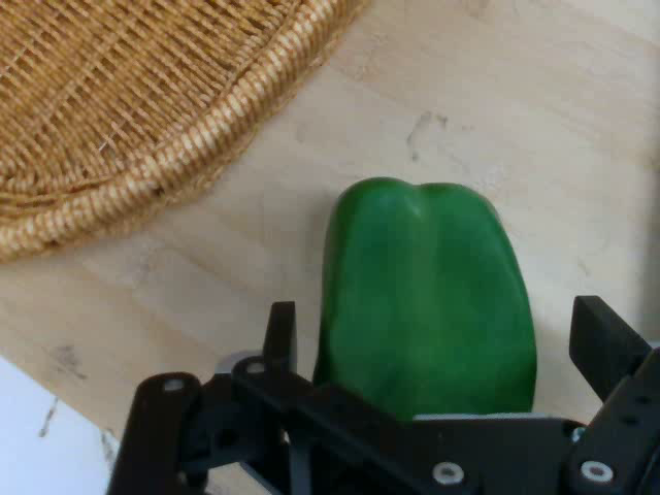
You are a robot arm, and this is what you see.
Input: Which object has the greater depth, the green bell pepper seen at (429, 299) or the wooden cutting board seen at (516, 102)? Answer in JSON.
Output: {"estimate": "wooden cutting board"}
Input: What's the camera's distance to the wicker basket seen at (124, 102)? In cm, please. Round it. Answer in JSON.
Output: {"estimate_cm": 25}
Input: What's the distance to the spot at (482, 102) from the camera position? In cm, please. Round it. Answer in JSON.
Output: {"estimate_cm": 24}
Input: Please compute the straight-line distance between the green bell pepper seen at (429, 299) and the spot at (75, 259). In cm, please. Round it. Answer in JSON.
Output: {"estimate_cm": 14}
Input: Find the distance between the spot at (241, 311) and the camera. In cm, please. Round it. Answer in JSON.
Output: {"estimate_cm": 23}
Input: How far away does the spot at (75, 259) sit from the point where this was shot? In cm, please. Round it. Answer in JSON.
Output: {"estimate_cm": 24}
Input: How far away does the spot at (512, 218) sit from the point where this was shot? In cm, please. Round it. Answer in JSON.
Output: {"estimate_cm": 23}
